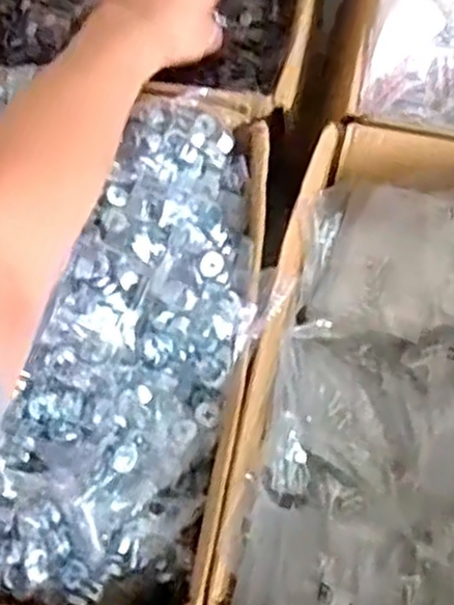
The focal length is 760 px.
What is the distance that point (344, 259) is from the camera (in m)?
0.493

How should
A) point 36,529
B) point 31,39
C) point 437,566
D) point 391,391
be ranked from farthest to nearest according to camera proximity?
point 31,39, point 391,391, point 437,566, point 36,529

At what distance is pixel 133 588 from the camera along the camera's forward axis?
1.343 feet

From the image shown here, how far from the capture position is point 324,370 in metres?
0.481

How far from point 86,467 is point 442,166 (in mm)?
282

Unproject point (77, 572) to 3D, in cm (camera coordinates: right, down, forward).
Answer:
(-7.6, 13.5, 39.2)

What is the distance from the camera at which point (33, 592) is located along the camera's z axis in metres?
0.389

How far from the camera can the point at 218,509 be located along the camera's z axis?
0.391m

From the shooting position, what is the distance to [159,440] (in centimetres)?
41.6

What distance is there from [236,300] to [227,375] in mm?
42

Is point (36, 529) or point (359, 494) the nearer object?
point (36, 529)

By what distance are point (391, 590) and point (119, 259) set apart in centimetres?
23.6

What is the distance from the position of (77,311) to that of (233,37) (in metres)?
0.326

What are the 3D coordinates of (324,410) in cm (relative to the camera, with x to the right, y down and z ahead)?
(5.9, 6.5, 46.8)

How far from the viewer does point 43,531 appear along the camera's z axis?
1.276 feet

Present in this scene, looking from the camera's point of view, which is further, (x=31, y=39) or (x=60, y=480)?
(x=31, y=39)

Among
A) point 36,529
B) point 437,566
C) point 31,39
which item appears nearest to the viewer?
point 36,529

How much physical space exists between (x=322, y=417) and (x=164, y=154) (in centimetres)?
18.7

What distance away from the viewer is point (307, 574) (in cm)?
42.1

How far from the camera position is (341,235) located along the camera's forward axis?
500 millimetres

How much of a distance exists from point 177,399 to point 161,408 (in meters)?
0.011

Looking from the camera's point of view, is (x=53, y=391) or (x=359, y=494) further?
(x=359, y=494)

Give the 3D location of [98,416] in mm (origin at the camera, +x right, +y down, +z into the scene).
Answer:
(-67, 59, 397)
